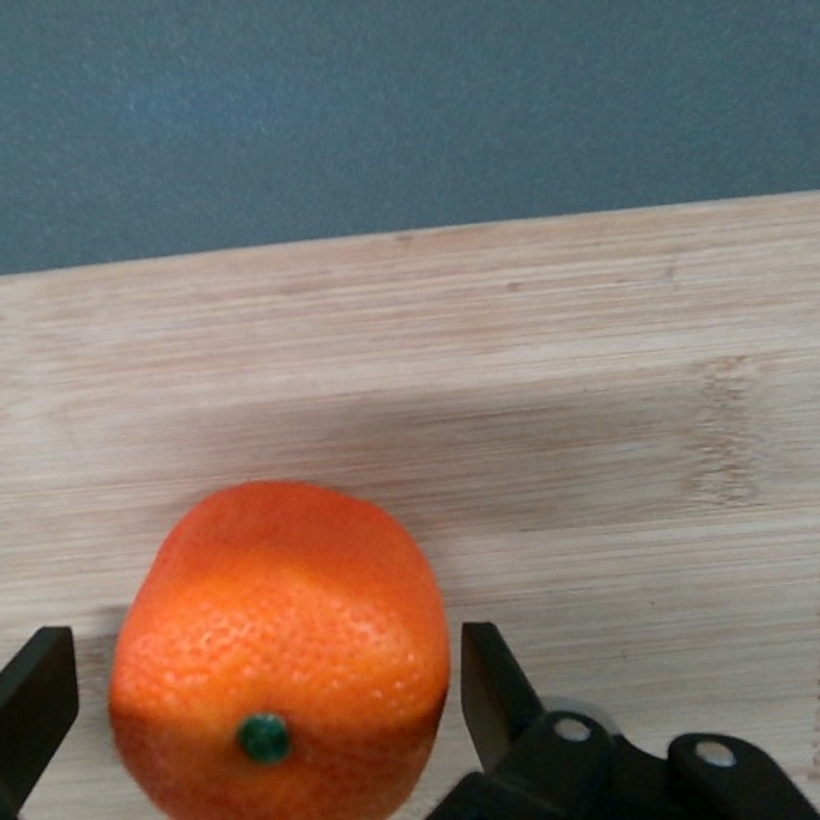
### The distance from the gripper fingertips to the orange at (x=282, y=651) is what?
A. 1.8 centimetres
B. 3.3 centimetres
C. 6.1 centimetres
C.

